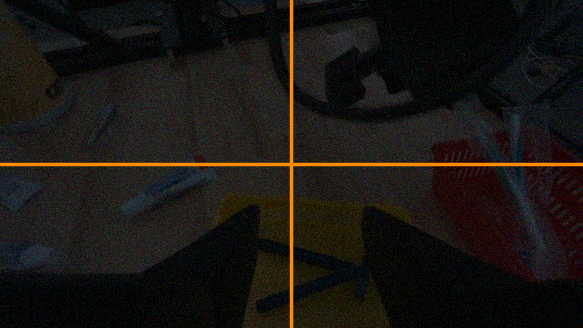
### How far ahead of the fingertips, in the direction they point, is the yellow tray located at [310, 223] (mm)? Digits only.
128

